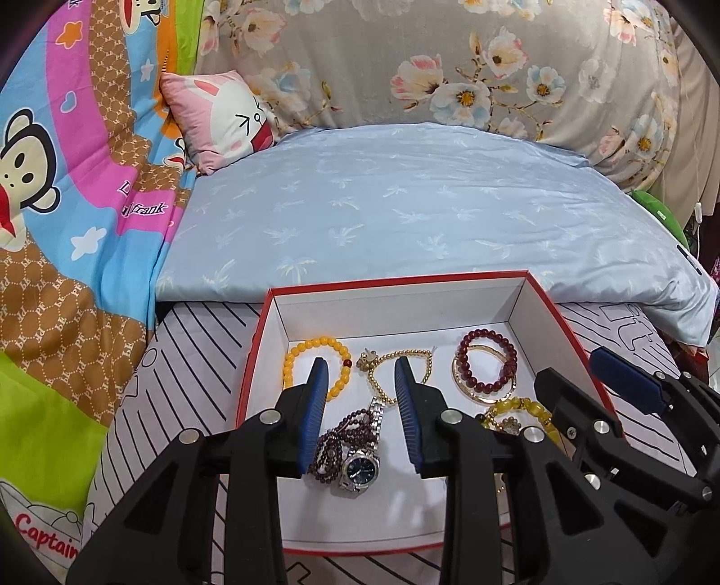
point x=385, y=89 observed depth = 75 centimetres
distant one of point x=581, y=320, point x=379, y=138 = Point x=379, y=138
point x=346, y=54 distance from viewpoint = 65 centimetres
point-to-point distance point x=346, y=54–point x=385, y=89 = 19 centimetres
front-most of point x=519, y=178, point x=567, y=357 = Point x=567, y=357
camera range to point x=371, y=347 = 24 centimetres
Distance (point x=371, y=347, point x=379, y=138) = 72 centimetres
